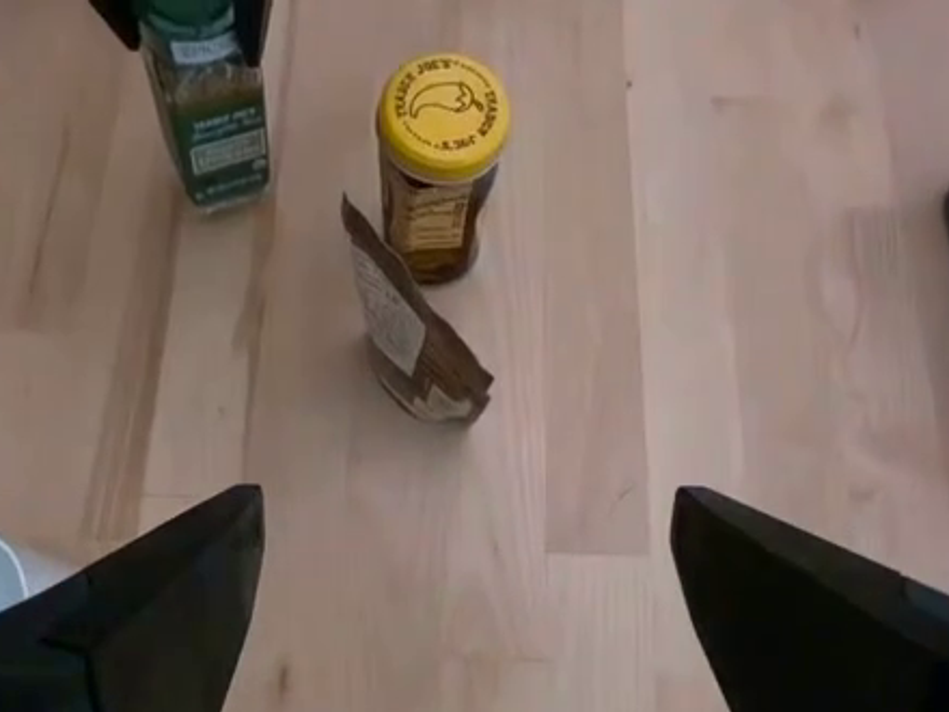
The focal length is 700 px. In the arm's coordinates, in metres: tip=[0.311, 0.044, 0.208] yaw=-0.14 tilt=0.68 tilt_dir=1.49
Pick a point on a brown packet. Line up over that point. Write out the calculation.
Brown packet: at (434, 378)
Going straight down, the gripper lands at: (450, 585)
Error right in the picture ~ -0.006 m
Error up in the picture ~ 0.075 m
Picture right, in the arm's axes = (cos(yaw), sin(yaw)) = (cos(-0.14), sin(-0.14)) = (0.990, -0.140)
Picture up, in the arm's axes = (-sin(yaw), cos(yaw)) = (0.140, 0.990)
Move = error right * picture right + error up * picture up = -0.006 * (0.990, -0.140) + 0.075 * (0.140, 0.990) = (0.005, 0.075) m
Goal = tip + move = (0.311, 0.044) + (0.005, 0.075) = (0.316, 0.119) m
Distance to move = sqrt(0.005**2 + 0.075**2) = 0.075 m
Already lined up (within 0.02 m)? 0.075 >= 0.02, so no
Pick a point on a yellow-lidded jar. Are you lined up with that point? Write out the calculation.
Yellow-lidded jar: at (445, 104)
Going straight down, the gripper lands at: (450, 585)
Error right in the picture ~ 0.001 m
Error up in the picture ~ 0.164 m
Picture right, in the arm's axes = (cos(yaw), sin(yaw)) = (cos(-0.14), sin(-0.14)) = (0.990, -0.140)
Picture up, in the arm's axes = (-sin(yaw), cos(yaw)) = (0.140, 0.990)
Move = error right * picture right + error up * picture up = 0.001 * (0.990, -0.140) + 0.164 * (0.140, 0.990) = (0.024, 0.162) m
Goal = tip + move = (0.311, 0.044) + (0.024, 0.162) = (0.335, 0.206) m
Distance to move = sqrt(0.024**2 + 0.162**2) = 0.164 m
Lined up (within 0.02 m)? 0.164 >= 0.02, so no
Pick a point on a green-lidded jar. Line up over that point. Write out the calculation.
Green-lidded jar: at (205, 78)
Going straight down, the gripper lands at: (450, 585)
Error right in the picture ~ -0.092 m
Error up in the picture ~ 0.185 m
Picture right, in the arm's axes = (cos(yaw), sin(yaw)) = (cos(-0.14), sin(-0.14)) = (0.990, -0.140)
Picture up, in the arm's axes = (-sin(yaw), cos(yaw)) = (0.140, 0.990)
Move = error right * picture right + error up * picture up = -0.092 * (0.990, -0.140) + 0.185 * (0.140, 0.990) = (-0.065, 0.196) m
Goal = tip + move = (0.311, 0.044) + (-0.065, 0.196) = (0.246, 0.240) m
Distance to move = sqrt((-0.065)**2 + 0.196**2) = 0.206 m
Already lined up (within 0.02 m)? 0.206 >= 0.02, so no
